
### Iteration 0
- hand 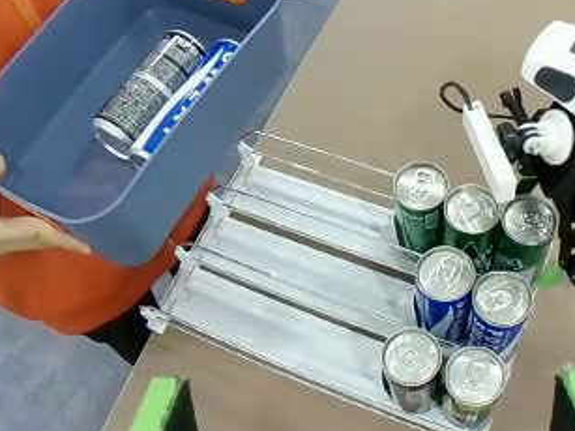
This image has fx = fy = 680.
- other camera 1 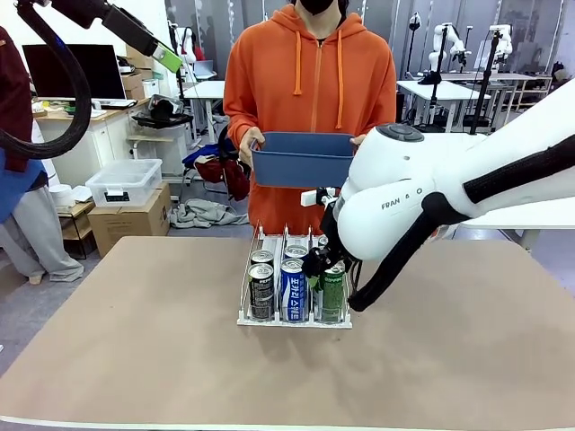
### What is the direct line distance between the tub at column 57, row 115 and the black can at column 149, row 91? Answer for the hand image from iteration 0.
0.104m


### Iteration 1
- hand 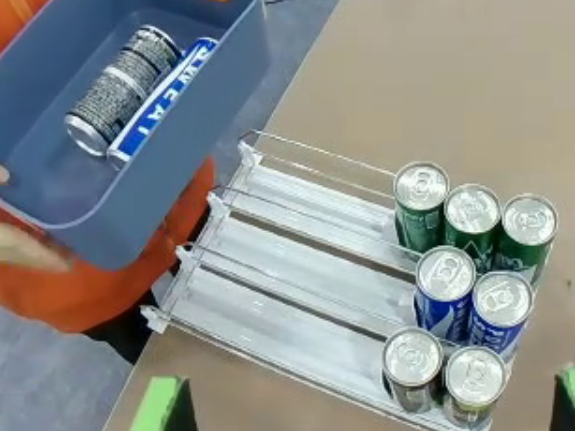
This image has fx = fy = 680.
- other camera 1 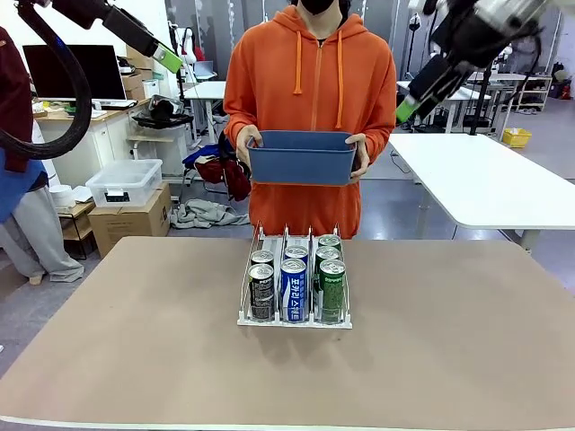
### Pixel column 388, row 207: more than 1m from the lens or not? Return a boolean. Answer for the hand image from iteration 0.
false

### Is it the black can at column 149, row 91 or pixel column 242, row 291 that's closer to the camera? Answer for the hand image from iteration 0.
the black can at column 149, row 91

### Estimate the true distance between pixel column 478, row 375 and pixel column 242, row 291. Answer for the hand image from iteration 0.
0.296m

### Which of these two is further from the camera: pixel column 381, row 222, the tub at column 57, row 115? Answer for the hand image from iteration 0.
pixel column 381, row 222

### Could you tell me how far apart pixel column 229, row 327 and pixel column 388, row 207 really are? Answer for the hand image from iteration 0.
0.224m

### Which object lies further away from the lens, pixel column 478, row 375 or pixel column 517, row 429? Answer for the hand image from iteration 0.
pixel column 517, row 429

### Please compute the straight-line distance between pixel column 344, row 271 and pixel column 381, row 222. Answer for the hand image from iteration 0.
0.071m

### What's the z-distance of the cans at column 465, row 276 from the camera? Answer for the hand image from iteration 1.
0.555m

